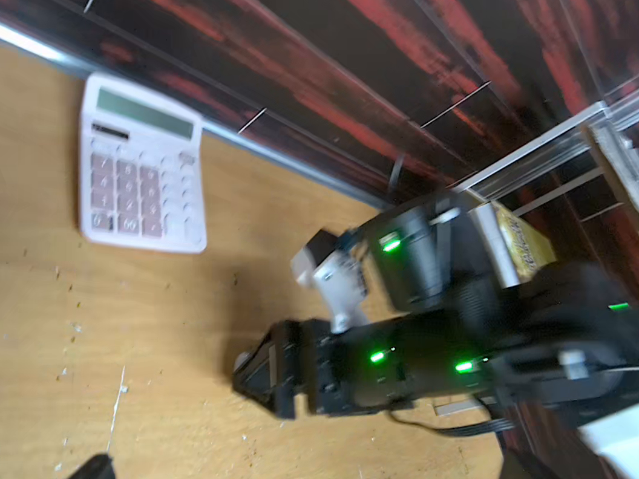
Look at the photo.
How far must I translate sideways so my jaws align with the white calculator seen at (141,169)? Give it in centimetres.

15.3 centimetres left.

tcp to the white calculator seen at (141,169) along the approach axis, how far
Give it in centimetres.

31.0 centimetres.

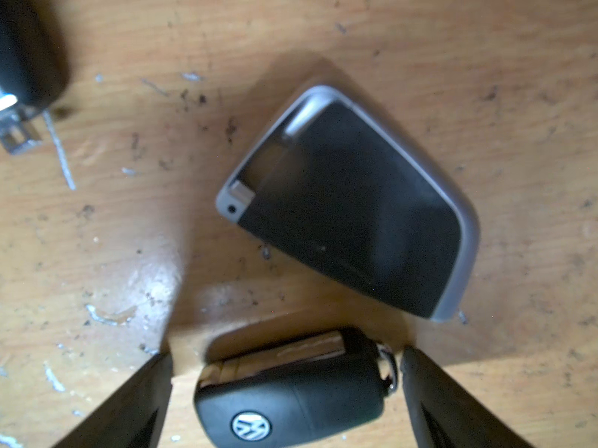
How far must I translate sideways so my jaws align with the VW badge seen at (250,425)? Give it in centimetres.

1.1 centimetres left.

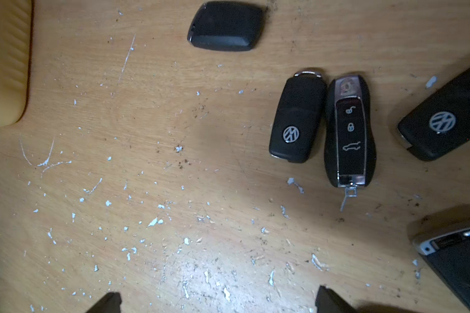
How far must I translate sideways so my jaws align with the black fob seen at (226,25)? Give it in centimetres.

1.0 centimetres right.

